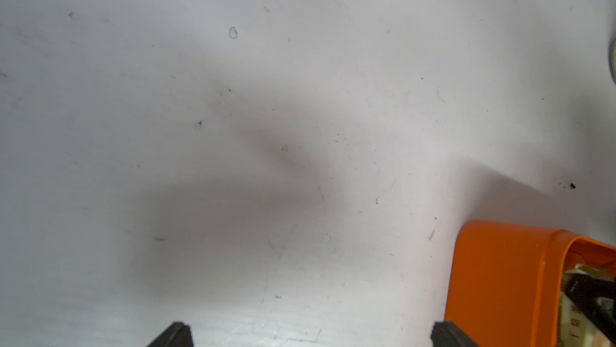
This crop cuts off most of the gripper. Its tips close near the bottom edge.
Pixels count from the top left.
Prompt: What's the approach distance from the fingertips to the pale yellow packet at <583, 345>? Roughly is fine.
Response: About 0.04 m.

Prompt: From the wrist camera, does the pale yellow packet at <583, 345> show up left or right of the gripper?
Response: Right.

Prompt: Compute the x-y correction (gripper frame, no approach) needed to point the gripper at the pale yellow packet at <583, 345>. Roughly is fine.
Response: Right by 0.17 m, then down by 0.07 m.

